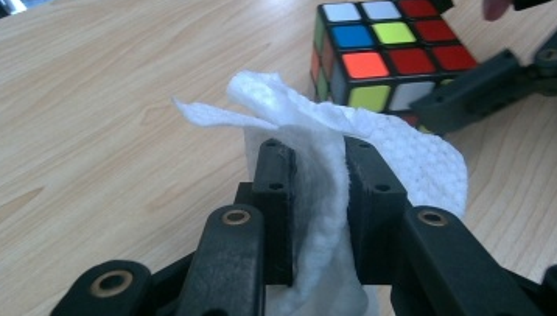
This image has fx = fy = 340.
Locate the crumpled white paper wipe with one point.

x=327, y=192

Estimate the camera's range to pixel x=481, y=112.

It's about 13.4 centimetres away.

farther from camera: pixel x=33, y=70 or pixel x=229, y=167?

The more distant is pixel x=33, y=70.

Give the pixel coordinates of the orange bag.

No orange bag in view, so I can't say.

